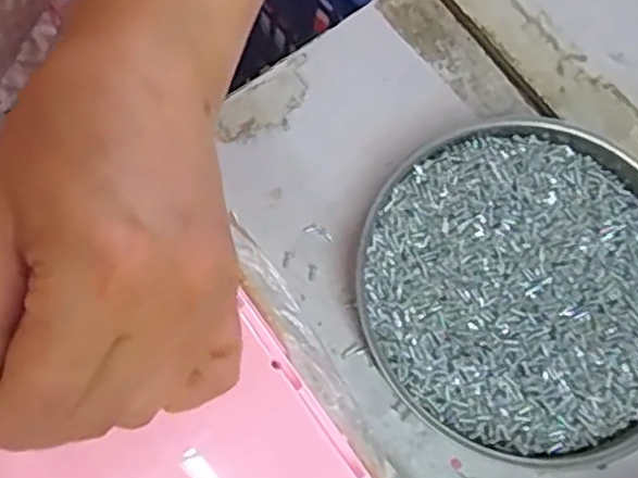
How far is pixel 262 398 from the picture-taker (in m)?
0.245

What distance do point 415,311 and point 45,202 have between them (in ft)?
0.581

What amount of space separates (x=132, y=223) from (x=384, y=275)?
151 millimetres

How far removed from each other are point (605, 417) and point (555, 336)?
3.5 centimetres

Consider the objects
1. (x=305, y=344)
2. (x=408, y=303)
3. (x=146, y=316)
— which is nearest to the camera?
(x=146, y=316)

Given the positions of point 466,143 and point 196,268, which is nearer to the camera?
point 196,268

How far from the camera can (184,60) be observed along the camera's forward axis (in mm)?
214

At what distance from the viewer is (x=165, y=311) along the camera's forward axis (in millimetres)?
180

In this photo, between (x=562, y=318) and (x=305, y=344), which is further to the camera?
(x=562, y=318)

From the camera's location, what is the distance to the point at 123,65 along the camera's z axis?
199mm

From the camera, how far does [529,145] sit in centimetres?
32.0

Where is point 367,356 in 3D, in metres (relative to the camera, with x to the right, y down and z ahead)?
(0.019, 0.049, 0.309)

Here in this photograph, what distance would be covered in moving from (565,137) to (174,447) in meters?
0.205

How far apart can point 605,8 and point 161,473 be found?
0.936 feet

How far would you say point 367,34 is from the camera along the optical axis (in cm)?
34.0

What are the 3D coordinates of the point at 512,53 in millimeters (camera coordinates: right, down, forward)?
(86, -84, 341)

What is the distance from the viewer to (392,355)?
0.969 ft

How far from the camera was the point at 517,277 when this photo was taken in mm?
315

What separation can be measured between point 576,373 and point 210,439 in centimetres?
15.2

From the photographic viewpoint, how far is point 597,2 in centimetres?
35.3

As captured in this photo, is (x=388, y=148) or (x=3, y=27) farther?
(x=388, y=148)

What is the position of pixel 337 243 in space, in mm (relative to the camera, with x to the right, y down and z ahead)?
(7, 2, 317)

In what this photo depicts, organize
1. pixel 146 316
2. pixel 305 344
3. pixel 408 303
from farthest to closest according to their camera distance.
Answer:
pixel 408 303, pixel 305 344, pixel 146 316
